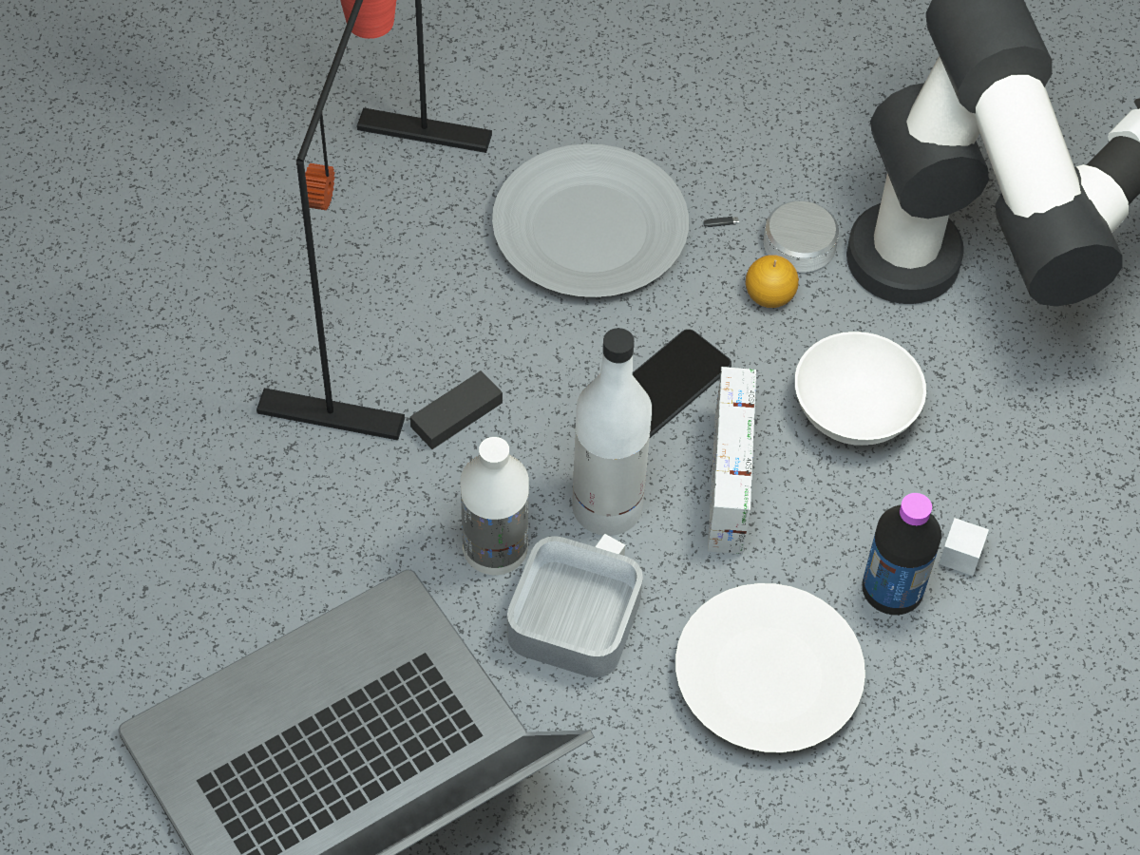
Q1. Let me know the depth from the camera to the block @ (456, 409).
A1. Roughly 2.40 m.

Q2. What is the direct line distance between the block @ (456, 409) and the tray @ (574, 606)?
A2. That's roughly 0.27 m.

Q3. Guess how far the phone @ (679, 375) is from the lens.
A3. That's 2.45 m.

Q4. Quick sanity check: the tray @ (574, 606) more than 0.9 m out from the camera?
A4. yep

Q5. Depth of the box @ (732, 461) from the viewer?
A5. Estimated at 2.29 m.

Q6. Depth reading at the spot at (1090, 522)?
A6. Its depth is about 2.36 m.

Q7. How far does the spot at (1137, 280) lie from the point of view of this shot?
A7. That's 2.55 m.

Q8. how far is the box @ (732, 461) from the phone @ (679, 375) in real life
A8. 0.19 m

